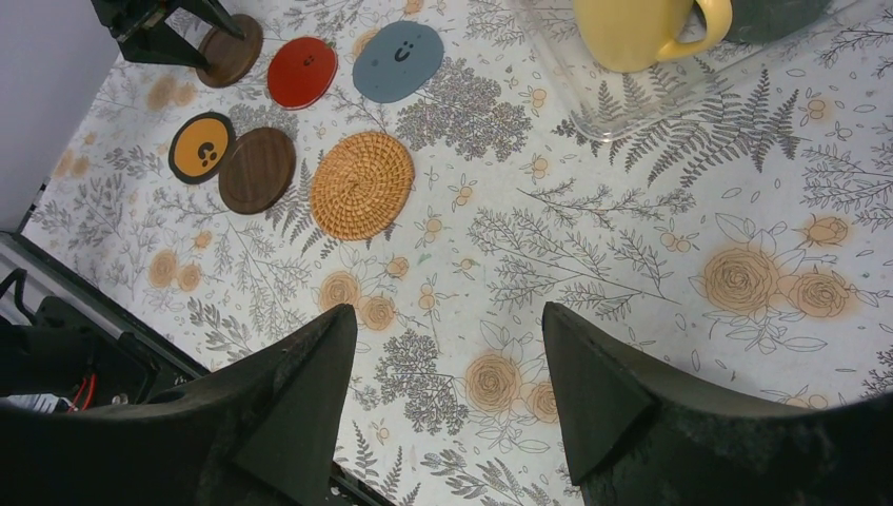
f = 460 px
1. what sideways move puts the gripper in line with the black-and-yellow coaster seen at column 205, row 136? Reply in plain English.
That's 25.9 cm left.
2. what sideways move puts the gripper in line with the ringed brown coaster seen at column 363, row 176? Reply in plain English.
That's 7.4 cm left.
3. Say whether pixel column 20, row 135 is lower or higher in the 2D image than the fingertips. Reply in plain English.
In the 2D image, pixel column 20, row 135 appears higher than the fingertips.
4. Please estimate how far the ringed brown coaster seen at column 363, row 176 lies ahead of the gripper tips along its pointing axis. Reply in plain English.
22.2 cm along the approach axis.
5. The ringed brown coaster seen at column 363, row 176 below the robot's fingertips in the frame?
No.
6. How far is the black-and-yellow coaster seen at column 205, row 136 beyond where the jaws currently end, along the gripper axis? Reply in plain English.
About 32.4 cm.
